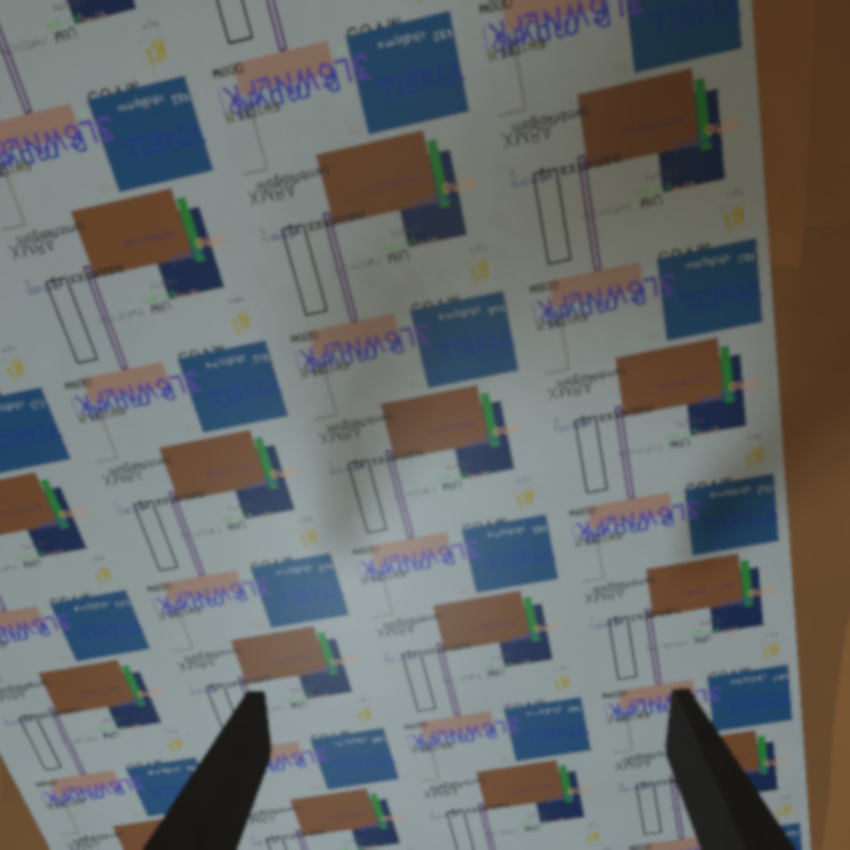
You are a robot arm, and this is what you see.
Operator: which direction should the robot hand go, and how much, to face the point at (804, 783) straight on
Robot: Right by 89 millimetres / down by 51 millimetres.
Operator: In the wrist view, how should the gripper be shifted to sit in line with the sheet of paper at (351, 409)?
Robot: Left by 26 millimetres / up by 51 millimetres.
Operator: How much should the claw move across and up or down to aim at the point at (840, 539)?
Robot: Right by 86 millimetres / up by 21 millimetres.
Operator: In image terms, is the point at (537, 259) left of the end effector?
Robot: No.
Operator: From the tips of the fingers, how far forward along the approach axis is the sheet of paper?
Robot: 36 millimetres.
Operator: How much more forward travel do the fingers need to be level with the point at (840, 539)?
Robot: 33 millimetres.
